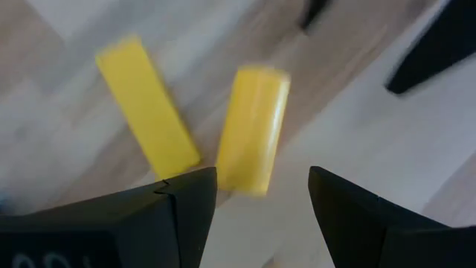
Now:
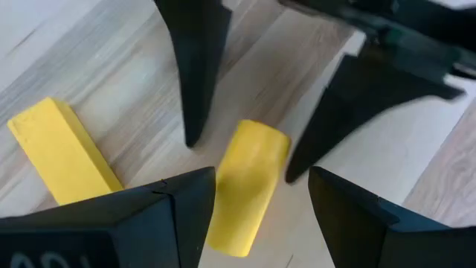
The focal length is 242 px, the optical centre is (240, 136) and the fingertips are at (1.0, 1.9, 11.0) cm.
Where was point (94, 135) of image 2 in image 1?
[167, 79]
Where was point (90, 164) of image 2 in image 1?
[166, 105]
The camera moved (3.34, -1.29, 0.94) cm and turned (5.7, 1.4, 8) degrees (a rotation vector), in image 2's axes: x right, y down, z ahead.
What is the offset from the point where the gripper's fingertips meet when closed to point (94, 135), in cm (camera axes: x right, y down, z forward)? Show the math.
Same point in image 1: (167, 79)
Lens distortion: small
Without the rotation = (167, 79) rotated by (-5.7, -1.4, -8) degrees = (156, 114)
Shift in x = 156 − 94 = 62 px
Pixels from centre = 156 − 240 = -84 px
Depth = (focal length × move right − pixels from centre × move ahead) ÷ shift = (242 × 3.34 − (-84) × 0.94) ÷ 62 = (808.28 − (-78.96)) ÷ 62 = 887.24 ÷ 62 = 14.3 cm
Right of the camera = (x − centre x) × depth ÷ focal length = (94 − 240) × 14.3 ÷ 242 = -8.6 cm
Down from the camera = (y − centre y) × depth ÷ focal length = (135 − 136) × 14.3 ÷ 242 = -0.1 cm
From the fingertips = (right, down, depth) − fingertips = (-8.6, -0.1, 14.3) − (1.0, 1.9, 11.0) = (-9.6, -2.0, 3.3) cm
If I closed now, would that point be between the fingertips? no
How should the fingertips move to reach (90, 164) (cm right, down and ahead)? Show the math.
Same point in image 1: (166, 105)
Lens distortion: small
Without the rotation = (166, 105) rotated by (-5.7, -1.4, -8) degrees = (158, 140)
Shift in x = 158 − 90 = 68 px
Pixels from centre = 158 − 240 = -82 px
Depth = (focal length × move right − pixels from centre × move ahead) ÷ shift = (242 × 3.34 − (-82) × 0.94) ÷ 68 = (808.28 − (-77.08)) ÷ 68 = 885.36 ÷ 68 = 13.0 cm
Right of the camera = (x − centre x) × depth ÷ focal length = (90 − 240) × 13.0 ÷ 242 = -8.1 cm
Down from the camera = (y − centre y) × depth ÷ focal length = (164 − 136) × 13.0 ÷ 242 = 1.5 cm
From the fingertips = (right, down, depth) − fingertips = (-8.1, 1.5, 13.0) − (1.0, 1.9, 11.0) = (-9.1, -0.4, 2.0) cm
If I closed now, would that point be between the fingertips? no
